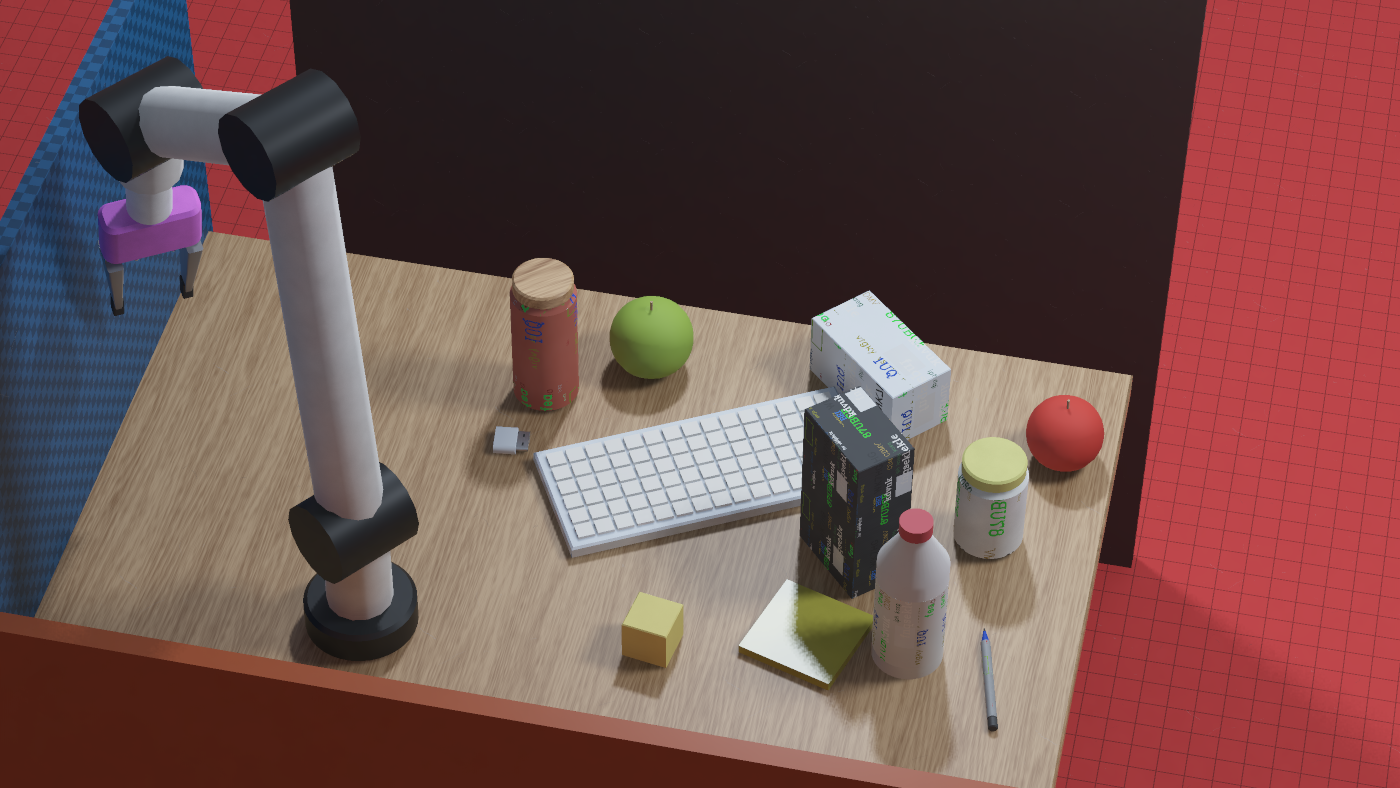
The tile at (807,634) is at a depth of 3.40 metres.
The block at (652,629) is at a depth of 3.36 metres.
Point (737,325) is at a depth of 3.70 metres.
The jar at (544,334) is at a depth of 3.53 metres.
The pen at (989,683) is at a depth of 3.37 metres.
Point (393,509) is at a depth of 3.31 metres.
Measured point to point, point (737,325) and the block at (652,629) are 0.44 metres apart.
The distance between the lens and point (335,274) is 3.12 metres.
